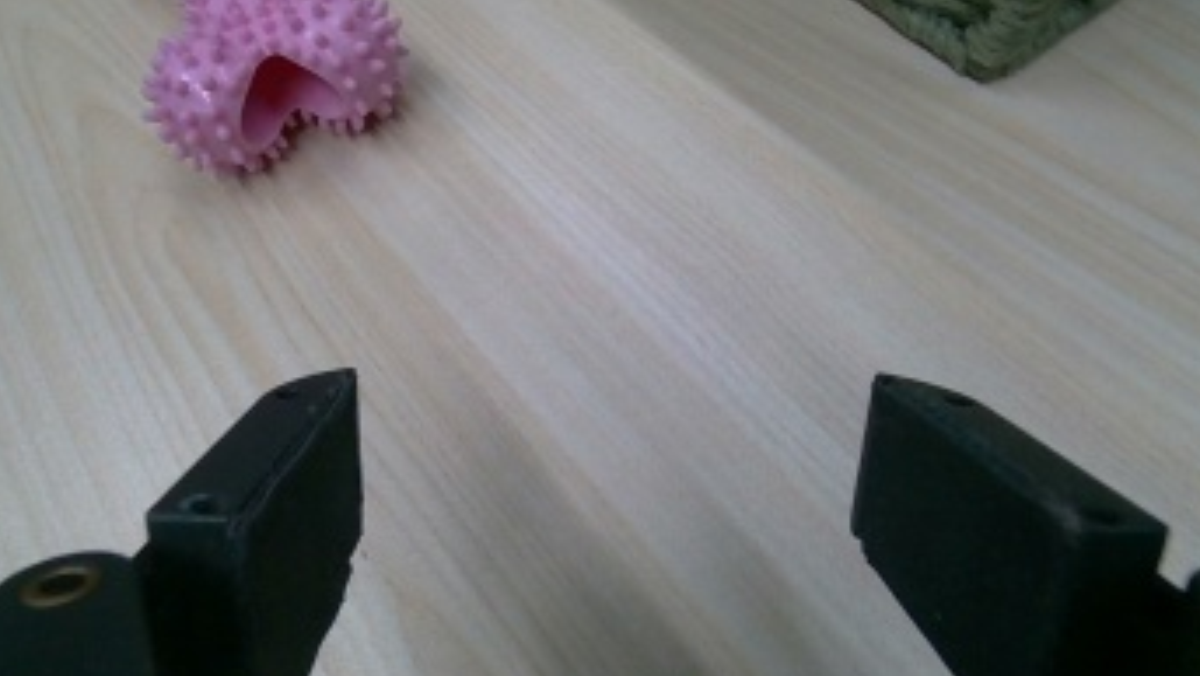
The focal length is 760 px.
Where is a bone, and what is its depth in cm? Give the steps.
Pixel: (267, 47)
Edge pixels: (155, 57), (404, 57)
Size in the image = 404 - 155 = 249 px
Physical size ≈ 5.3 cm
Distance from the camera = focal length · physical size / size in the image = 760 · 5.3 / 249 = 16.2 cm
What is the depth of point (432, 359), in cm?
15.6
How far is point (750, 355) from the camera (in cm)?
14.8
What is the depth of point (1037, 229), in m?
0.152
